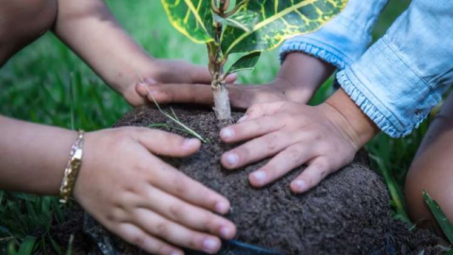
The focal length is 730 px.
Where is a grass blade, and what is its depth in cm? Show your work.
Position in the image: (171, 116)
Opposite edges: (137, 74), (205, 142)
Size in the image = √((205 − 137)² + (142 − 74)²) = 96 px
True size ≈ 7.4 cm
Depth = focal length × true size ÷ size in the image = 730 × 7.4 ÷ 96 = 56.3 cm
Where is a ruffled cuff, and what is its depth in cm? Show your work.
Position in the image: (389, 90)
Opposite edges: (355, 62), (422, 119)
Size in the image = √((422 − 355)² + (119 − 62)²) = 88 px
True size ≈ 7.2 cm
Depth = focal length × true size ÷ size in the image = 730 × 7.2 ÷ 88 = 59.7 cm
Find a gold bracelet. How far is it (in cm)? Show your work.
Position in the image: (72, 169)
Opposite edges: (63, 203), (82, 130)
Size in the image = √((82 − 63)² + (203 − 130)²) = 75 px
True size ≈ 5.3 cm
Depth = focal length × true size ÷ size in the image = 730 × 5.3 ÷ 75 = 51.6 cm
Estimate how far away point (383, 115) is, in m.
0.594
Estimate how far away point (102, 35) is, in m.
0.706
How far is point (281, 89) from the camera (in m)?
0.685
